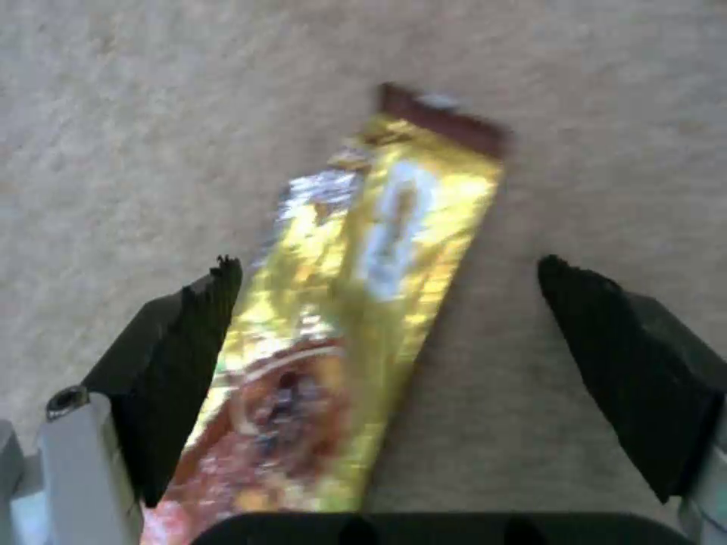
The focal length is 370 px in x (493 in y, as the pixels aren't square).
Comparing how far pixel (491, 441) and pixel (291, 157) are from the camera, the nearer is pixel (491, 441).
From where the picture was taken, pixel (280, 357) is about 132 millimetres away.
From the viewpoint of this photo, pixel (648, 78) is 119 millimetres away.
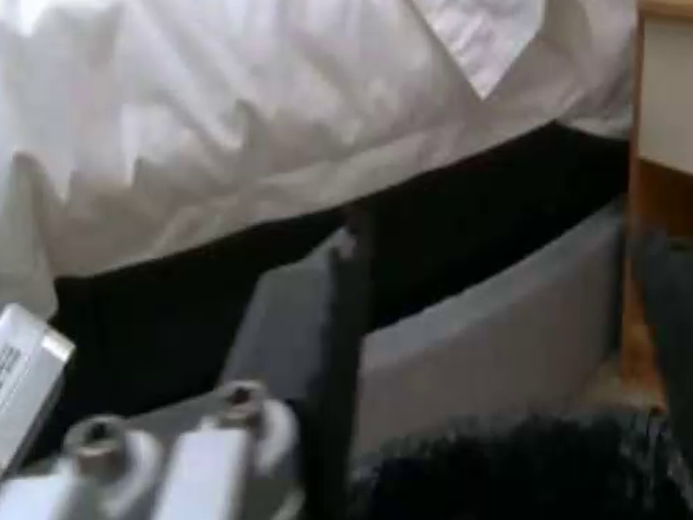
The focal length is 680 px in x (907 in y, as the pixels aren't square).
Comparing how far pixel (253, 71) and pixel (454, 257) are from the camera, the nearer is pixel (253, 71).
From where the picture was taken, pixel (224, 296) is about 718 millimetres away.
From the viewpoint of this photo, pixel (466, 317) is 815 millimetres away.
